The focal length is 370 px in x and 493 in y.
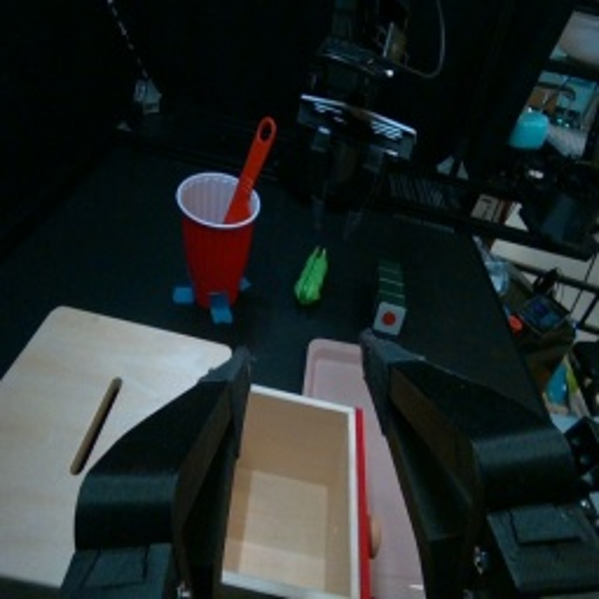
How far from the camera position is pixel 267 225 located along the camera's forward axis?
570 mm

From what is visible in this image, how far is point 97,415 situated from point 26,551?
0.06 meters

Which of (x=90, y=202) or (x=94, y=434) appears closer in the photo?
(x=94, y=434)

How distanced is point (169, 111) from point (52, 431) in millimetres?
679

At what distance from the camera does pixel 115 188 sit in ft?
1.84

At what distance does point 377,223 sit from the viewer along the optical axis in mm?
643

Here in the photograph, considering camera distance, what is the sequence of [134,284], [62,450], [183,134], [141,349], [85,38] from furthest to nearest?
[183,134] > [85,38] > [134,284] > [141,349] > [62,450]

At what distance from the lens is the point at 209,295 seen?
42.2 centimetres

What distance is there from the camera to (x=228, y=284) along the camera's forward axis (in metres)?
0.42

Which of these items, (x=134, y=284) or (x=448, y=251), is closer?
(x=134, y=284)

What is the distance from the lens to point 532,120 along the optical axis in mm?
889

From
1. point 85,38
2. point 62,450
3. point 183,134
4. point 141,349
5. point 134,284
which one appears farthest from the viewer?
point 183,134

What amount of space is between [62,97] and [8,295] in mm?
257

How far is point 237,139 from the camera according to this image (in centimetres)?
74.2

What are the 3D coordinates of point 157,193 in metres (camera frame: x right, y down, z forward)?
(-0.223, -0.128, 0.573)

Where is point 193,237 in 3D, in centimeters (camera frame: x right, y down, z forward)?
(-11.1, -5.0, 37.9)

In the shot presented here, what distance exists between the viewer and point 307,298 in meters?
0.45

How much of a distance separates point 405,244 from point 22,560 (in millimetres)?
572

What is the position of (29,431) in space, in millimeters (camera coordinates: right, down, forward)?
(-153, 55, 205)

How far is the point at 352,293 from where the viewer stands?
50.8cm

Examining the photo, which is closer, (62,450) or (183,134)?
(62,450)

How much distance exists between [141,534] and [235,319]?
0.37m

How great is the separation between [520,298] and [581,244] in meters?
0.27
